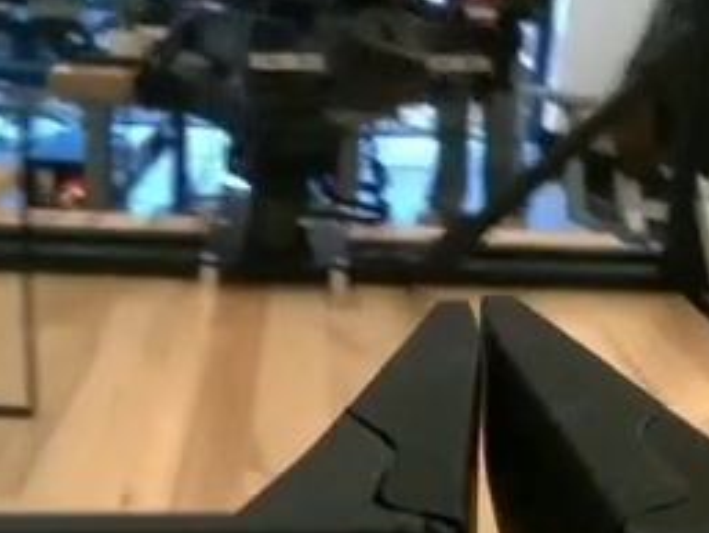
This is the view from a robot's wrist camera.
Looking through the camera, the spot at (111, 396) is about 56.3 cm away.
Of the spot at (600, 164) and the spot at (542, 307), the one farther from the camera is the spot at (600, 164).
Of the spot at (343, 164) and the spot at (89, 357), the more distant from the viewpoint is the spot at (343, 164).
